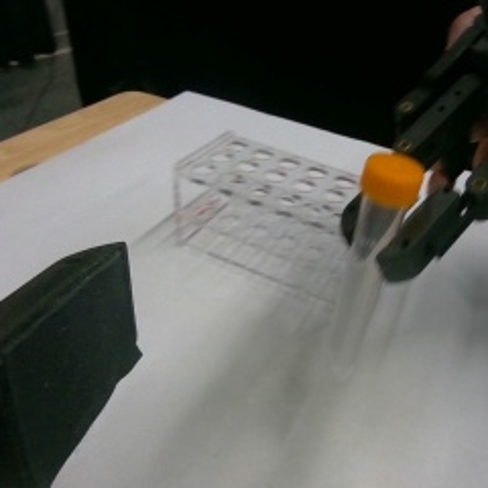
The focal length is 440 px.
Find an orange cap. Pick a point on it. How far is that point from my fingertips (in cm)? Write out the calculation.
Where the fingertips would meet: pixel (342, 274), depth ≈ 11.4 cm
Orange cap: pixel (393, 173), depth ≈ 14.9 cm
Ahead = object depth - fingertip depth = 14.9 - 11.4 = 3.5 cm
Right of the fingertips ≈ 2.0 cm
Down from the fingertips ≈ -3.1 cm
Straight-line distance = sqrt(ahead^2 + right^2 + down^2) = sqrt(3.5^2 + 2.0^2 + (-3.1)^2) = 5.1 cm
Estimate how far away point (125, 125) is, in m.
0.520
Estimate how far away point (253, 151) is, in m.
0.362
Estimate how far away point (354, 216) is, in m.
0.174
